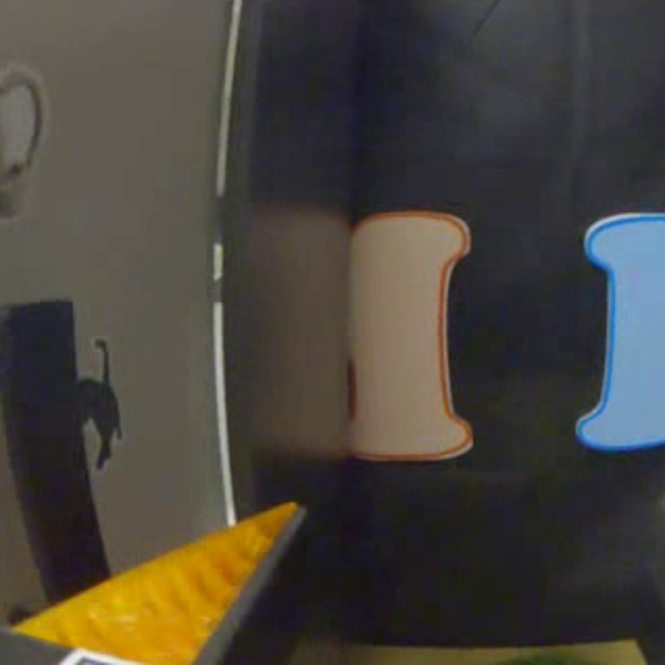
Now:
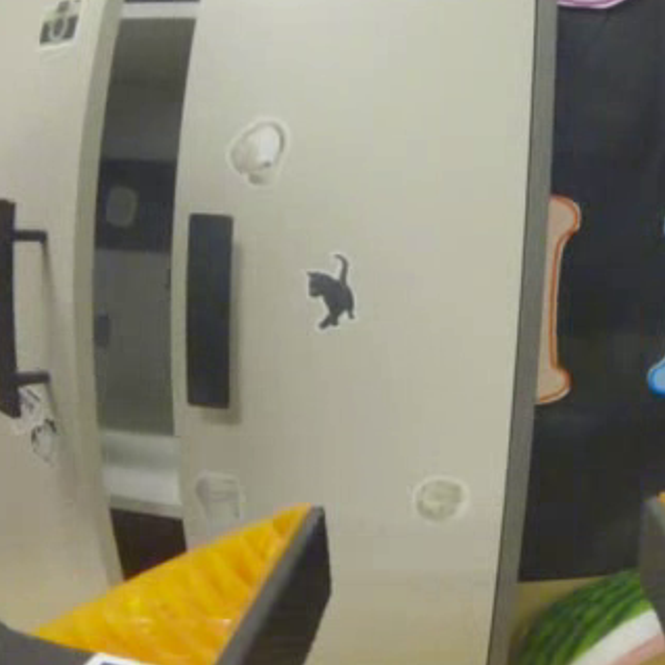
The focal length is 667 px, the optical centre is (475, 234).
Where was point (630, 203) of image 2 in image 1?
[537, 217]
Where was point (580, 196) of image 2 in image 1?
[467, 211]
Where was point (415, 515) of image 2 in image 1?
hidden
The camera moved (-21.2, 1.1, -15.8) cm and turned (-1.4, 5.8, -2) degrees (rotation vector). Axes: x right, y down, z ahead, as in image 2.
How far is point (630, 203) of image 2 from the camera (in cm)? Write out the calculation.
Match in image 1: (537, 217)
Lens distortion: small
With the camera's turn undone = (537, 217) rotated by (1.4, -5.8, 2) degrees = (470, 202)
Shift in x = 470 - 630 = -160 px
Pixels from centre = 470 - 475 = -5 px
Depth = (focal length * move right - pixels from centre * move ahead) / shift = (667 * (-21.2) - (-5) * (-15.8)) / (-160) = (-14140.4 - 79) / (-160) = -14219.4 / (-160) = 88.9 cm
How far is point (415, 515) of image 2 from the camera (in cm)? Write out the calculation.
Match in image 1: hidden, so can't triangulate
Estimated depth: about 47.1 cm
